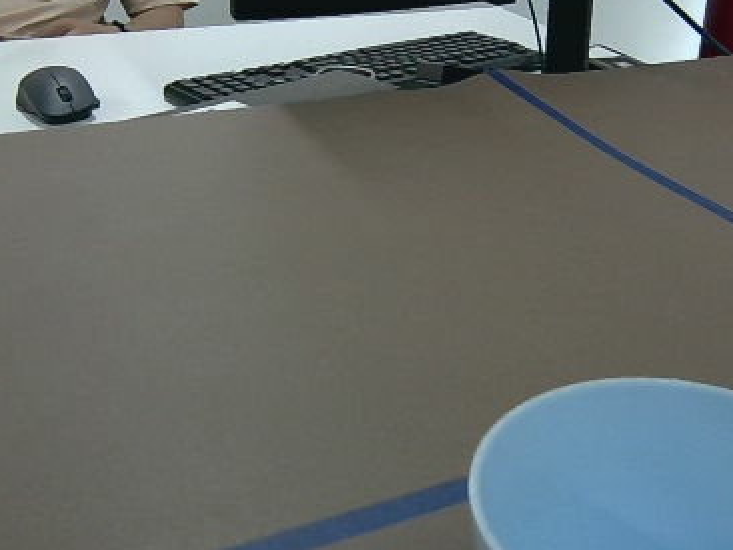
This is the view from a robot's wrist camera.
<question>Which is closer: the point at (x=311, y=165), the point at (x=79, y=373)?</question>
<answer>The point at (x=79, y=373) is in front.</answer>
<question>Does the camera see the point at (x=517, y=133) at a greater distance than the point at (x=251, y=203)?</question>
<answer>yes</answer>
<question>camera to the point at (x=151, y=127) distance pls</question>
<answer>Maybe 59.9 centimetres.</answer>
